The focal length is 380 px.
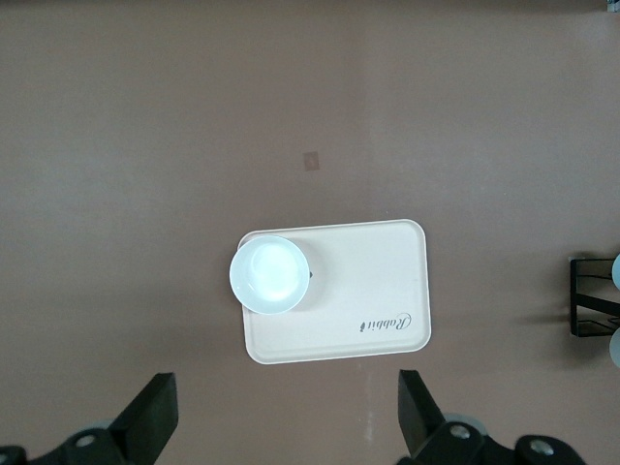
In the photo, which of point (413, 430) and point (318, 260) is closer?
point (413, 430)

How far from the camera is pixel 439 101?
61.1 cm

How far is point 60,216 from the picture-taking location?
604mm

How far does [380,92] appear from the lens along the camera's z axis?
0.608 meters

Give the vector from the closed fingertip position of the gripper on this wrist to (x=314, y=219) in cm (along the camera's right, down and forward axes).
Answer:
(1.2, -9.1, 45.0)

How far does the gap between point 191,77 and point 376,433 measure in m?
0.661

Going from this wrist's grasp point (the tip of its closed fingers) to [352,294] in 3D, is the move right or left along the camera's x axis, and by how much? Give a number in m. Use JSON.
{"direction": "right", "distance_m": 0.075}

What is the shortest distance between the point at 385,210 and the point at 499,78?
287 mm

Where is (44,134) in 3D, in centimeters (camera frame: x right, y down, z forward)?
(-43.3, -16.5, 59.8)

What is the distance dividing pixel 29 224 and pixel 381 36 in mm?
646

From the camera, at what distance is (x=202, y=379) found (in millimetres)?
619

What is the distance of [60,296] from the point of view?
609mm

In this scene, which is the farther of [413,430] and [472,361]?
[472,361]

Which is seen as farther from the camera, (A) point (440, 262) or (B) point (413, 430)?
(A) point (440, 262)

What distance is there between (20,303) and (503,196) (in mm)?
813

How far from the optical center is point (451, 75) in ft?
2.001

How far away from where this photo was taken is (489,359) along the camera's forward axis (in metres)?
0.630

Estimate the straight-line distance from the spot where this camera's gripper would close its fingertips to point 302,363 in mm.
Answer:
482

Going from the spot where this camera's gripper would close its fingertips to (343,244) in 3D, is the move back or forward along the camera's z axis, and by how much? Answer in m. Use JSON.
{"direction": "forward", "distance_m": 0.451}

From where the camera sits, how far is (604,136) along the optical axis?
620 mm

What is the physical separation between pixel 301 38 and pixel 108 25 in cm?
30.8

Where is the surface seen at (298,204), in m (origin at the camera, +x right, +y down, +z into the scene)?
(-0.023, -0.052, 0.613)

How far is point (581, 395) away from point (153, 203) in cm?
78.8

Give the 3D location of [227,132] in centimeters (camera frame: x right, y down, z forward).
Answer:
(-13.9, -16.9, 60.5)

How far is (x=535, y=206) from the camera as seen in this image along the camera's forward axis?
0.622m
